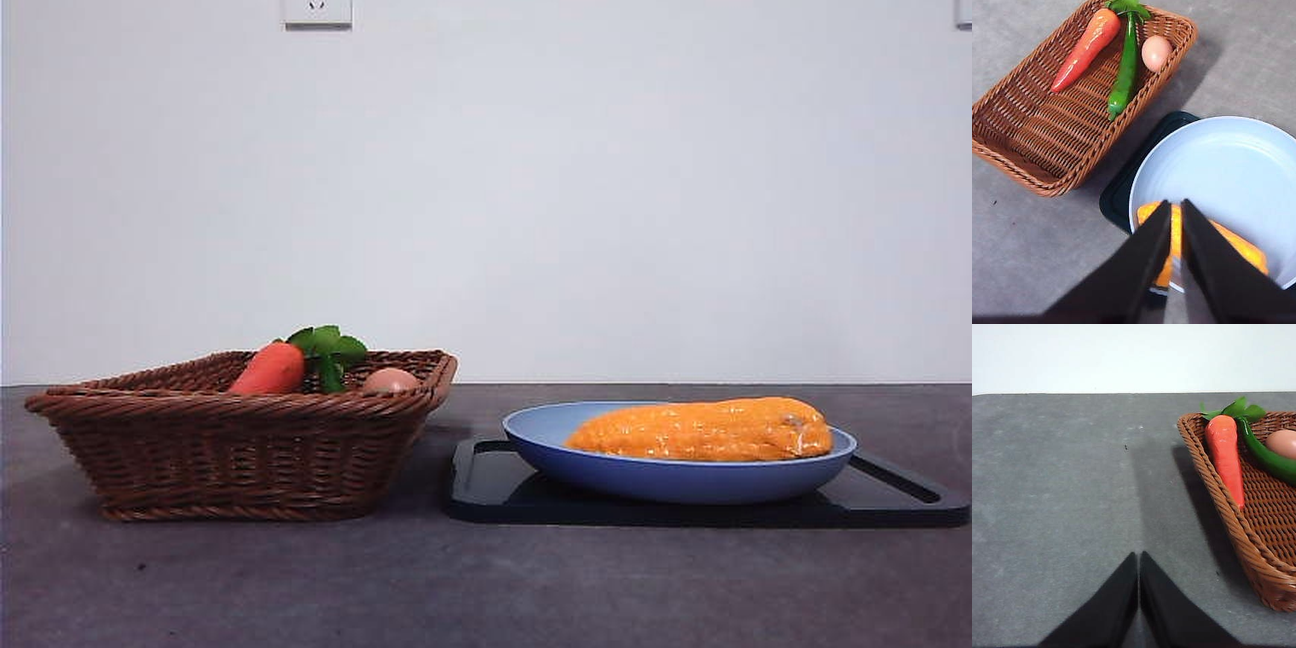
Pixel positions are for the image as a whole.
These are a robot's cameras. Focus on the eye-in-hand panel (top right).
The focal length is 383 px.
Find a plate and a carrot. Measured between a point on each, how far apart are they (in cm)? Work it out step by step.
Plate: at (1235, 171), depth ≈ 43.1 cm
Carrot: at (1086, 48), depth ≈ 53.8 cm
Gap in the image plane ≈ 24.8 cm
Depth gap = 53.8 − 43.1 = 10.7 cm
Total distance = √(gap in the image plane² + depth gap²) = √(24.8² + 10.7²) = 27.0 cm
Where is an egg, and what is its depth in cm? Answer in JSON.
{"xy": [1155, 52], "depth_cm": 50.7}
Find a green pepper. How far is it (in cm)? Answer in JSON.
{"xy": [1124, 69], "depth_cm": 51.3}
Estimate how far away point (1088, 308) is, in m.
0.066
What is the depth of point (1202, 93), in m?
0.518
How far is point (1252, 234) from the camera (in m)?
0.387
